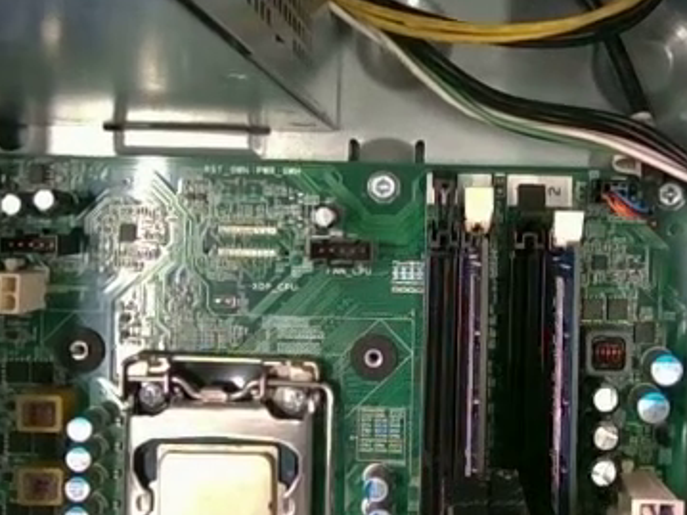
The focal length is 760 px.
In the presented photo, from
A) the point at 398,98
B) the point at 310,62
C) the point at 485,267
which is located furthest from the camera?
the point at 398,98

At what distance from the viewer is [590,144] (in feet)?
0.602

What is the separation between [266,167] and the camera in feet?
0.644

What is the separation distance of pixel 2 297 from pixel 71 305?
0.016 meters

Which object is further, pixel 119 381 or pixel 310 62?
pixel 119 381

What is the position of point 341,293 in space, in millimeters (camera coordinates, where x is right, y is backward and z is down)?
(0, -194, 9)

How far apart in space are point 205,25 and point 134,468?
13.5 cm

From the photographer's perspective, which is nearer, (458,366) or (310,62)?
(310,62)

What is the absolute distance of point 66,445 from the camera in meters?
0.201

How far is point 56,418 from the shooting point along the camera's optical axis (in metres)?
0.198

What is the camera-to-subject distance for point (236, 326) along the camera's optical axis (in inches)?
7.78

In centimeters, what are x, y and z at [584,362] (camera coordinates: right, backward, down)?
(5.9, -18.1, 2.6)

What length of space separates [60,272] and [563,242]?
0.126 metres

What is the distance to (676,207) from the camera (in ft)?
0.594

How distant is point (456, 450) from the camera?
180 millimetres

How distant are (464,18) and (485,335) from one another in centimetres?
8.4

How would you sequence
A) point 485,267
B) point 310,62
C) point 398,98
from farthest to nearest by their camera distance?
1. point 398,98
2. point 485,267
3. point 310,62

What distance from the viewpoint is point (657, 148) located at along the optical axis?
0.175 metres

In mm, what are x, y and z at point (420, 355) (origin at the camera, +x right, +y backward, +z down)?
(20, -192, 24)

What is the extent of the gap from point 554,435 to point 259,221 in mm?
89

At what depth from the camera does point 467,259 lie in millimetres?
179

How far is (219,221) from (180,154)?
2.1 centimetres

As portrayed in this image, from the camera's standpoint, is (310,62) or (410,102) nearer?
(310,62)
